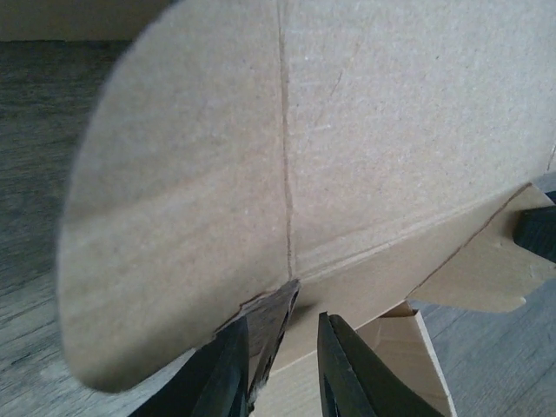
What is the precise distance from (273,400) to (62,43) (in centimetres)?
25.9

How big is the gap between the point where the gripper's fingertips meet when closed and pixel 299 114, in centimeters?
6.2

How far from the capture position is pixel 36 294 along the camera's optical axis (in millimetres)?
174

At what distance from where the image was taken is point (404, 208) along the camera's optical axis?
0.306 ft

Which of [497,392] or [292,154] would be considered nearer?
[292,154]

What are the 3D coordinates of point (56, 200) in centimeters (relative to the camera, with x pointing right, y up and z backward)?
(-12.5, 0.6, -18.8)

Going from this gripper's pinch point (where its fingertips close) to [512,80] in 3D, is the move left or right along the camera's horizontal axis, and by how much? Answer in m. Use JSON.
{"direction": "right", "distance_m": 0.065}

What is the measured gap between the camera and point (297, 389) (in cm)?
22.2

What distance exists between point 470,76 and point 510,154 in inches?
1.44

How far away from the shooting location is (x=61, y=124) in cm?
19.8

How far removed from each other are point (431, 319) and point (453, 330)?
0.027 metres

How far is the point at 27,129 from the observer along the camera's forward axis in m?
0.190

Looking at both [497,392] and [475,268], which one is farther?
[497,392]

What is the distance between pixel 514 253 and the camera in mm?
145

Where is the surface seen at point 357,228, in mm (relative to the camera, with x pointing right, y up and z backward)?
(19, -4, -87)

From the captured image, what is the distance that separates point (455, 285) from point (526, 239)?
0.047 m

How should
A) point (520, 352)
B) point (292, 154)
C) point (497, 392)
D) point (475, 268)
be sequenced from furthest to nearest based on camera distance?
1. point (520, 352)
2. point (497, 392)
3. point (475, 268)
4. point (292, 154)

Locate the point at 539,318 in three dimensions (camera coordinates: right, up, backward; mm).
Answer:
(271, -112, -353)

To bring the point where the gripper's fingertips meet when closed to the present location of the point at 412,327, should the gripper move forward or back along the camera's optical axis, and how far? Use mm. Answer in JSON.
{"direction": "forward", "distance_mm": 87}

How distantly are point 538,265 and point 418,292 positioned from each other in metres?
0.056

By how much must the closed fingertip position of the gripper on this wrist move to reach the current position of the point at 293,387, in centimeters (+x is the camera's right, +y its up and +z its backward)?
(0.7, -8.0, -12.6)

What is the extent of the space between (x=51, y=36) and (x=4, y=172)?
0.289ft

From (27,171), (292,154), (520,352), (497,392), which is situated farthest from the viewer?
(520,352)

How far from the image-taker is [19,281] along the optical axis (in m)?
0.172

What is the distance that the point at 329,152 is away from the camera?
0.070 metres

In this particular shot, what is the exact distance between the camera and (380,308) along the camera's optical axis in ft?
0.571
